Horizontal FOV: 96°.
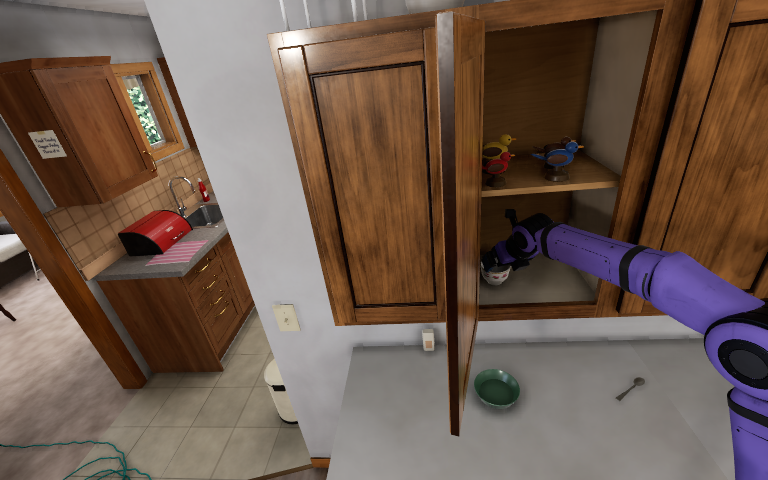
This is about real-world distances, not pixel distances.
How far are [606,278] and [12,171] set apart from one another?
105.96 inches

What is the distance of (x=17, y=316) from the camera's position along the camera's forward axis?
3611 mm

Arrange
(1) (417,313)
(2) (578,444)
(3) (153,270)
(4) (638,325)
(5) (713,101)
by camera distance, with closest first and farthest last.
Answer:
(5) (713,101)
(1) (417,313)
(2) (578,444)
(4) (638,325)
(3) (153,270)

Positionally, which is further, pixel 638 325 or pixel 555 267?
pixel 638 325

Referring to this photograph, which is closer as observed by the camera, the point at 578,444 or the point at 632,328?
the point at 578,444

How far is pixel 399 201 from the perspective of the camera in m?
0.81

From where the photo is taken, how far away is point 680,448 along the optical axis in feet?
3.25

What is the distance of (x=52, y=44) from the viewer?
210.5 centimetres

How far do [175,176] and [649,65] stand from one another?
3.12 meters

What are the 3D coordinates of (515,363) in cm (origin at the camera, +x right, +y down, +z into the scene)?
(49.3, 46.3, 131.1)

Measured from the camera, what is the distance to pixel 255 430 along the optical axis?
85.77 inches

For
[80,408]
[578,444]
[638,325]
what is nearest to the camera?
[578,444]

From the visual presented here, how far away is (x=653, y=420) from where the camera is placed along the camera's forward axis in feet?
3.51

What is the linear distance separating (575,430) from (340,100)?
1.16 metres

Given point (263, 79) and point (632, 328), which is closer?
point (263, 79)

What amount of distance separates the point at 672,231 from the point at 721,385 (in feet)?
2.48

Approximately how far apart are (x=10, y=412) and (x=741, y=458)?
12.789 feet

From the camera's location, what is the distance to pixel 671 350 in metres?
1.28

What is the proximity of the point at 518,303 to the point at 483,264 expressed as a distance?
14.1 cm

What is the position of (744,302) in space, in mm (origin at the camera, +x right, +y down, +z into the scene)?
(468, 81, 453)

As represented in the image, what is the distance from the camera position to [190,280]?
235.0cm

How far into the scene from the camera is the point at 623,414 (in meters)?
1.10

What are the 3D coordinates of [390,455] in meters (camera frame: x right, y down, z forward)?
(0.020, 0.657, 1.065)
